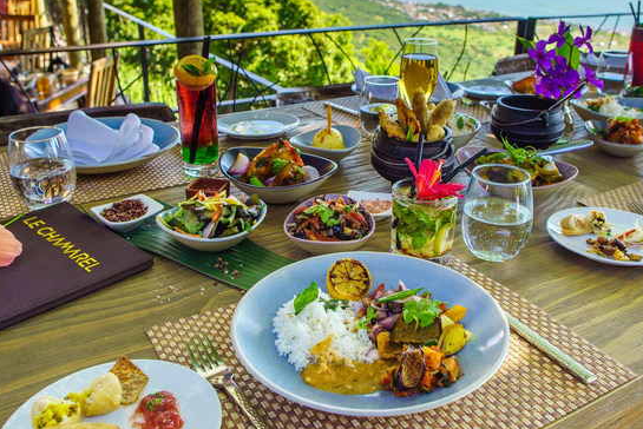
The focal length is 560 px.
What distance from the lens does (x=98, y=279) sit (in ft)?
3.21

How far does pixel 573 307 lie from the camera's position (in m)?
0.92

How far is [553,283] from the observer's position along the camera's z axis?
0.99 metres

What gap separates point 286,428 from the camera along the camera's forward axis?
0.68m

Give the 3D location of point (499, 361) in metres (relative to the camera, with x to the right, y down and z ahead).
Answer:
(0.22, 0.18, 0.68)

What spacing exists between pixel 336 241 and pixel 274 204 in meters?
0.30

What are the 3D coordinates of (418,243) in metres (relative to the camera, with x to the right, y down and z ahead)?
(0.17, 0.05, 0.96)

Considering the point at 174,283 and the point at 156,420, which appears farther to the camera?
the point at 174,283

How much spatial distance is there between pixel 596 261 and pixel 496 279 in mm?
216

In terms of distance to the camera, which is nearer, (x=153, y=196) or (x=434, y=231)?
(x=434, y=231)

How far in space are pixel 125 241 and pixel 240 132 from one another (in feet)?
2.30

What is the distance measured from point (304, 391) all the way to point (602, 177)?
44.5 inches

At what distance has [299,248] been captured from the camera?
111 cm

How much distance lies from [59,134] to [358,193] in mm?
649

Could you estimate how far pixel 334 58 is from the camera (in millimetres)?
16019

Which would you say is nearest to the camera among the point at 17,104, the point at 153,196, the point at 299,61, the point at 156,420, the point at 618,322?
the point at 156,420

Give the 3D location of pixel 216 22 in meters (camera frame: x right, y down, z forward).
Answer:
(-3.03, -5.55, 16.16)

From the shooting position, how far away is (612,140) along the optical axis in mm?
1589

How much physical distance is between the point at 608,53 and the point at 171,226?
2.25 m

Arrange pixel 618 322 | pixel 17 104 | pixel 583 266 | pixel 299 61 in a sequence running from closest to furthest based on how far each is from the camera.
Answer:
pixel 618 322
pixel 583 266
pixel 17 104
pixel 299 61

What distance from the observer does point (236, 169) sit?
132cm

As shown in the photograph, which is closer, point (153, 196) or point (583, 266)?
point (583, 266)

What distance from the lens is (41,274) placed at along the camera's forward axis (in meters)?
1.00
